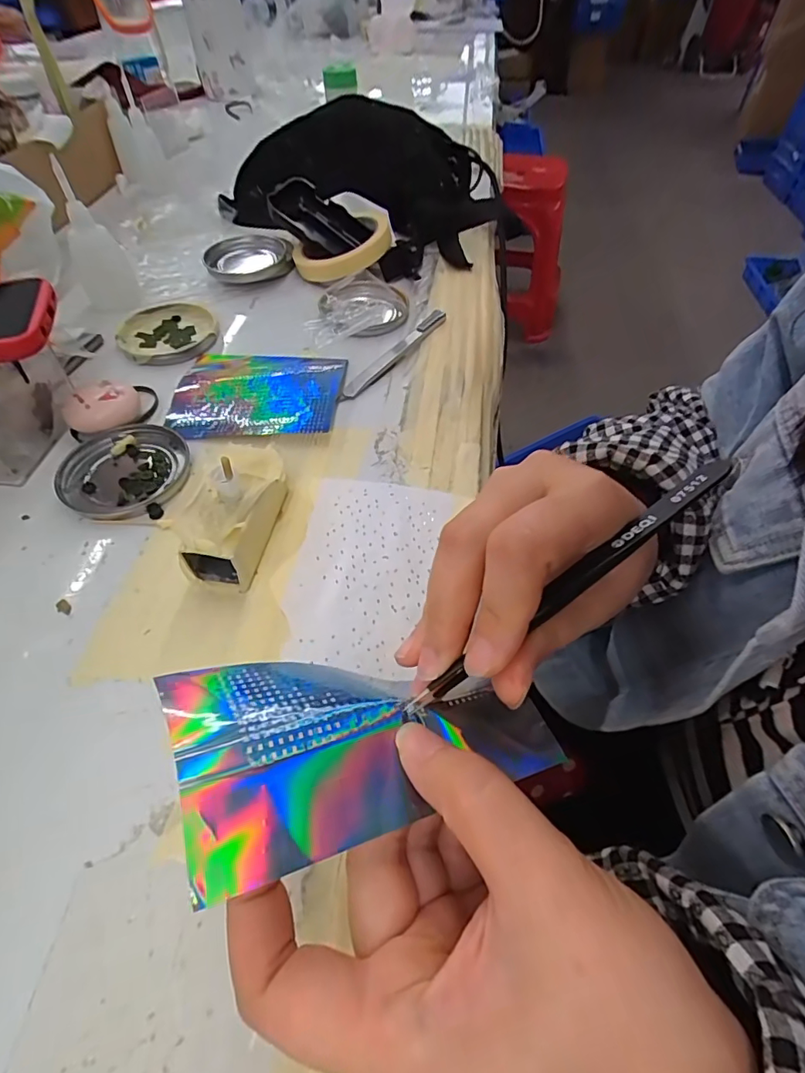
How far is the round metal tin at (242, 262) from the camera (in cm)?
49.2
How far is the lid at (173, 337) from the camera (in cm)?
42.4
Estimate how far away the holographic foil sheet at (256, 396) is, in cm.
37.2
